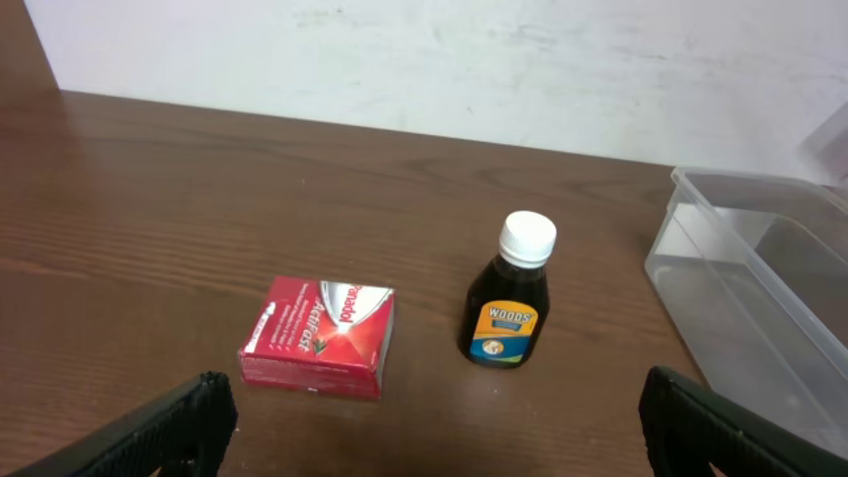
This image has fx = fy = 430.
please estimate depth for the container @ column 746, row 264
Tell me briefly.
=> Estimated at 27.6 cm.
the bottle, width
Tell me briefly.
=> Around 4.7 cm across.
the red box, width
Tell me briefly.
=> Just about 8.3 cm.
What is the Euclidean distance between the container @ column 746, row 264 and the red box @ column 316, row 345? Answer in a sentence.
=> It comes to 27.9 cm.
